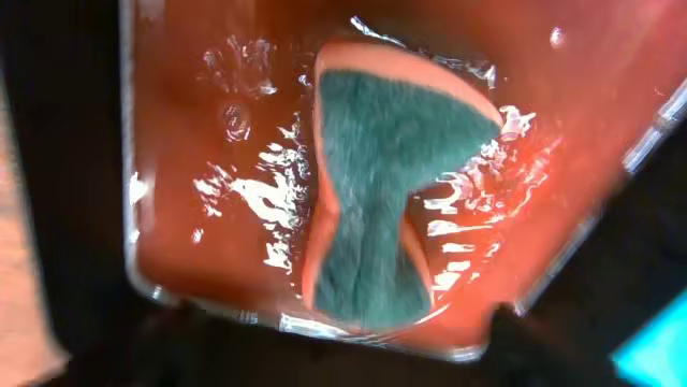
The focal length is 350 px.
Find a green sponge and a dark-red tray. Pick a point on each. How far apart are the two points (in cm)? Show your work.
Green sponge: pixel (392, 204), depth ≈ 10.6 cm
Dark-red tray: pixel (204, 128), depth ≈ 12.1 cm
Gap in the image plane ≈ 6.8 cm
Depth gap = 12.1 - 10.6 = 1.5 cm
Distance = sqrt(gap in the image plane^2 + depth gap^2) = sqrt(6.8^2 + 1.5^2) = 7.0 cm
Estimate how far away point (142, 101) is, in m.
0.116
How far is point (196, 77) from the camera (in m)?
0.112
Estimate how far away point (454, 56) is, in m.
0.108
